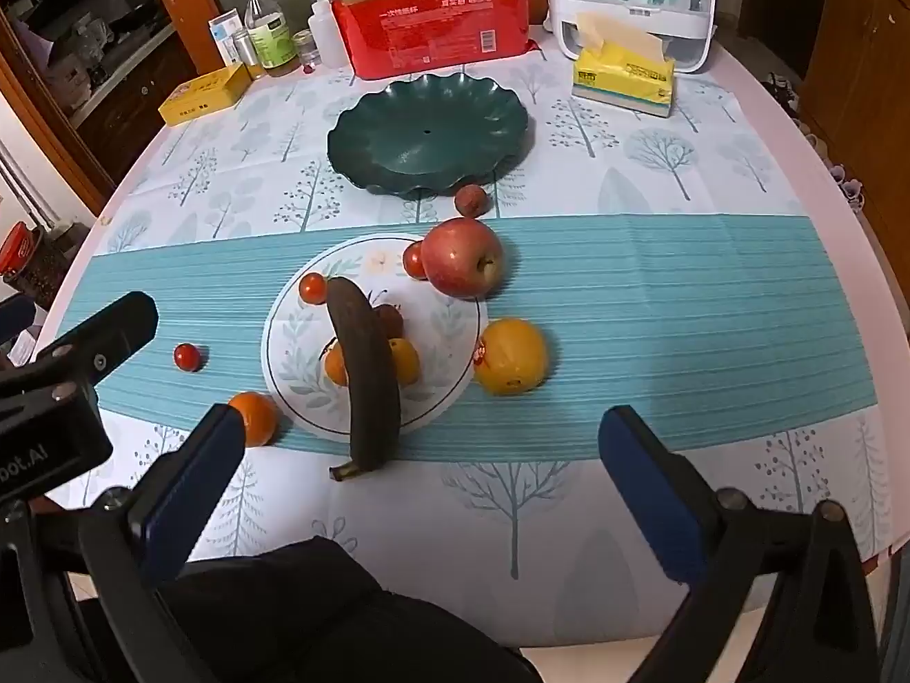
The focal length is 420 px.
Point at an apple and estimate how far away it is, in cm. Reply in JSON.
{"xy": [460, 250], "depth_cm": 31.1}
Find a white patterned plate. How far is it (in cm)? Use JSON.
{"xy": [445, 328], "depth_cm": 34.4}
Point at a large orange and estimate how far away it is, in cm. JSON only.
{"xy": [257, 408], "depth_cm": 29.8}
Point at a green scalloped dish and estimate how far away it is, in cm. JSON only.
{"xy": [429, 132], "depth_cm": 49.1}
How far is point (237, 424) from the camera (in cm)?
10.8
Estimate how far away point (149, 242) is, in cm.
49.6
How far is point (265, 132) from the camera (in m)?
0.588
